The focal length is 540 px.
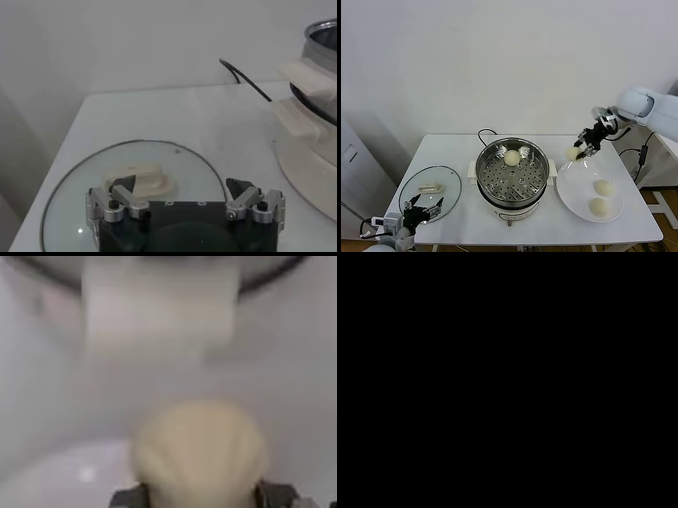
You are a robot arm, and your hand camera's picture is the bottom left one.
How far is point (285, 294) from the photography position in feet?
1.727

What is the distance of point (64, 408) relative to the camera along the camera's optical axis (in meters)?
0.471

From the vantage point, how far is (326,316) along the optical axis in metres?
0.526

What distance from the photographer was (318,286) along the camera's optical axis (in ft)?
1.748

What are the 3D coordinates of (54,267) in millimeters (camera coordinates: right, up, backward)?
(-70, 70, -328)

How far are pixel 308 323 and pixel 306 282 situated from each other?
0.141ft

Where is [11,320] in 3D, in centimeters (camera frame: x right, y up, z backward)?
(-14.0, 5.6, -48.4)

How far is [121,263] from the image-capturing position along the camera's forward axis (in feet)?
0.961

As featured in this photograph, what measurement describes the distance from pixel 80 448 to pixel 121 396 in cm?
6.4

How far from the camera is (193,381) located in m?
0.493

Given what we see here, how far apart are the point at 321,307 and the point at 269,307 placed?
0.054 m

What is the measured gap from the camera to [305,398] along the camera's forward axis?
1.650 ft

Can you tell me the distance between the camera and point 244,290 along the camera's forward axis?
360 millimetres

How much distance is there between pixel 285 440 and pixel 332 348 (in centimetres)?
10.5

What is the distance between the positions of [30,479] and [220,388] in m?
0.185

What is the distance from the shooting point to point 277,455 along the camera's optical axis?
48.6cm

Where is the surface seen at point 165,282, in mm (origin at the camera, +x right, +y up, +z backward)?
(-2, 55, -294)
